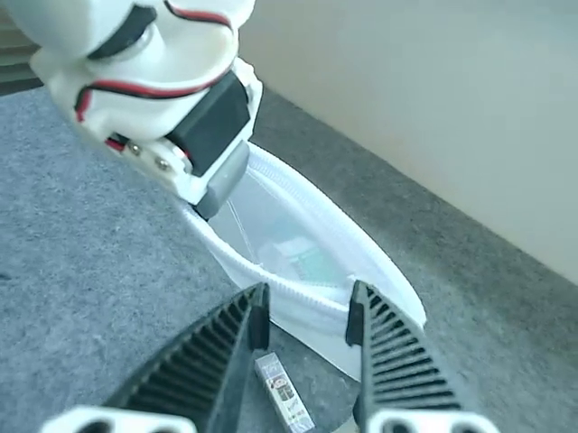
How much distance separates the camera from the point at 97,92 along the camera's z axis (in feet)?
0.384

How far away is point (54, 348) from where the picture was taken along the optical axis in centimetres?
29.7

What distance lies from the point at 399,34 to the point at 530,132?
0.172 meters

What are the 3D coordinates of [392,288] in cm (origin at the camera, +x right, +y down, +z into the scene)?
(3.3, 2.6, 14.8)

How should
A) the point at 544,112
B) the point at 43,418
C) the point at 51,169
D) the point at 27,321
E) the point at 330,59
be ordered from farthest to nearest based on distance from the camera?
the point at 330,59, the point at 51,169, the point at 544,112, the point at 27,321, the point at 43,418

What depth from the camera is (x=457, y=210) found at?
1.572ft

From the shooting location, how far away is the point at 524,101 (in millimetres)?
385

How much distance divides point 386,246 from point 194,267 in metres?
0.193

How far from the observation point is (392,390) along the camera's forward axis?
8.3 centimetres

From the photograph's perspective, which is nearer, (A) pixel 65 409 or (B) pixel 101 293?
(A) pixel 65 409

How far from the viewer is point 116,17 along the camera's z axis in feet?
0.348

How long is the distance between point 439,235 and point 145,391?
1.329ft

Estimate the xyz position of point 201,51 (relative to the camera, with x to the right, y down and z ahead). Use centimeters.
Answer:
(-3.0, -5.0, 12.3)

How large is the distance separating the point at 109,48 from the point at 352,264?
107mm

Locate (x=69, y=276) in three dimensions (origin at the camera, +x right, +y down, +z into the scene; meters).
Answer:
(-0.193, 0.050, 0.343)

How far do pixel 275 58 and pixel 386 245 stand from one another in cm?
34.1

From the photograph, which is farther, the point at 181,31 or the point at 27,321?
the point at 27,321

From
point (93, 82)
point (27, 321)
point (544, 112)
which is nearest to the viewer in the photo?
point (93, 82)

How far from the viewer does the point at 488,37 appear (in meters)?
0.385

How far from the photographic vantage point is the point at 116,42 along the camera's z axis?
4.40 inches

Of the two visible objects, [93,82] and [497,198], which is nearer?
[93,82]

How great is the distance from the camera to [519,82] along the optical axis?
0.381 meters

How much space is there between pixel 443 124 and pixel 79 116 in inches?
15.98
